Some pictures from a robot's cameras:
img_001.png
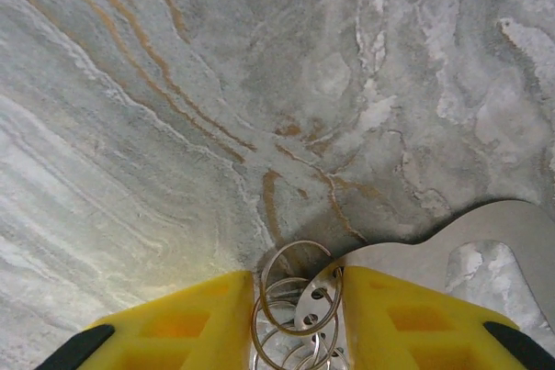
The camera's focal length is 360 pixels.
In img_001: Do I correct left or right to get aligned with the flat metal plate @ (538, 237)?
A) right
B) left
A)

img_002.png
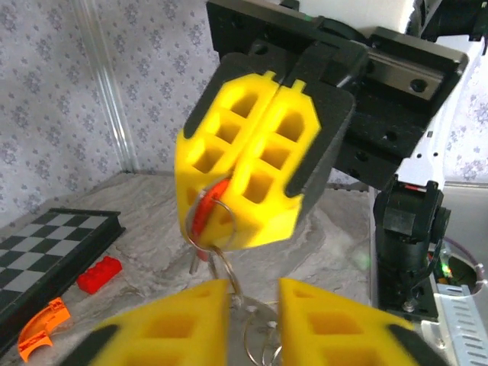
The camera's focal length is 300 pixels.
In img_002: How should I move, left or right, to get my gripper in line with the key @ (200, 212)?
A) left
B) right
A)

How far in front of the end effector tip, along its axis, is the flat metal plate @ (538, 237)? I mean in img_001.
1.7 cm

